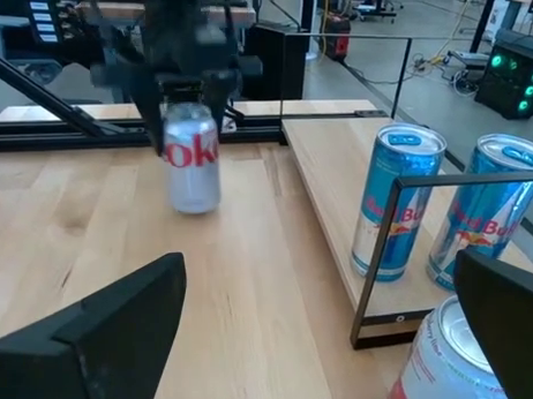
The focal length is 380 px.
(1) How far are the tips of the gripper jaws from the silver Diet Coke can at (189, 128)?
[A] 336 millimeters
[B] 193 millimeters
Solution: A
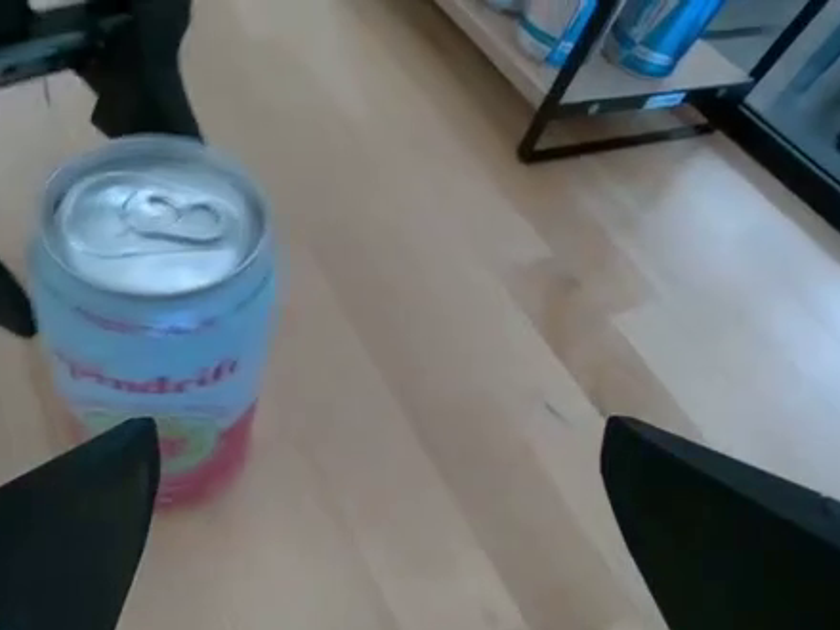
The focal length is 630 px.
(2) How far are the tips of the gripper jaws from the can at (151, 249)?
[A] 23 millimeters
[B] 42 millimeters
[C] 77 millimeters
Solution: C
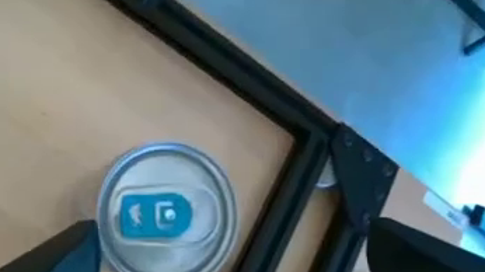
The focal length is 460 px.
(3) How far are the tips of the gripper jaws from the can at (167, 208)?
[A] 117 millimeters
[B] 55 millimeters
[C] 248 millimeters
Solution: B
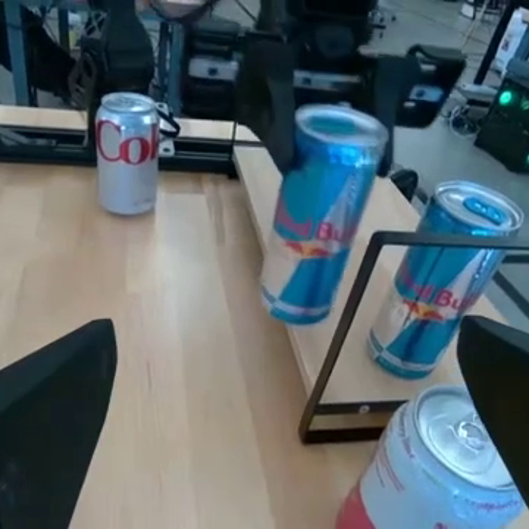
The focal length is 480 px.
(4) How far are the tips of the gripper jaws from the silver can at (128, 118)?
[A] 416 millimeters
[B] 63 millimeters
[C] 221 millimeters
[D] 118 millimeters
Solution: A
